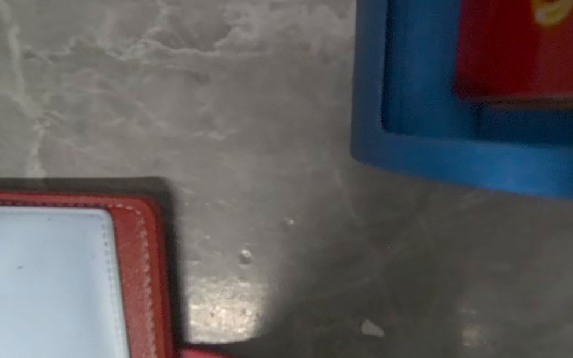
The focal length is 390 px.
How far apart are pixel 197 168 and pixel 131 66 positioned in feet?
0.091

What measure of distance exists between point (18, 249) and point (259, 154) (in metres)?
0.067

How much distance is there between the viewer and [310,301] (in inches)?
3.94

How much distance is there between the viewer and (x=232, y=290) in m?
0.104

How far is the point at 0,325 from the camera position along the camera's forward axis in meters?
0.109

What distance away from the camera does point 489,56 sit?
0.212ft

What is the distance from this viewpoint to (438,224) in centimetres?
9.1

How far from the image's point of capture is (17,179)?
0.112m

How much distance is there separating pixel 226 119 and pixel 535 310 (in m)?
0.087

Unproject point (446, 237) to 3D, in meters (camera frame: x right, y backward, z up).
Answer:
(0.039, -0.091, -0.013)

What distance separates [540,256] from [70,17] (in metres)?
0.126

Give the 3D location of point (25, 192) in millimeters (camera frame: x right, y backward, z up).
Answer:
(-70, -111, -4)

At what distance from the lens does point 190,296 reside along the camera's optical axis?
0.107m

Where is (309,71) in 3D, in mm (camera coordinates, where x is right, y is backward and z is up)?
(6, -92, 23)

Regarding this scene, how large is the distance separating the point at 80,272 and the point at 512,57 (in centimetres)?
10.6

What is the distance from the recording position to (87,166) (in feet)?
0.351

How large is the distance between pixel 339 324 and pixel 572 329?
5.7 cm

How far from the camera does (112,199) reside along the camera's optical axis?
0.101 meters
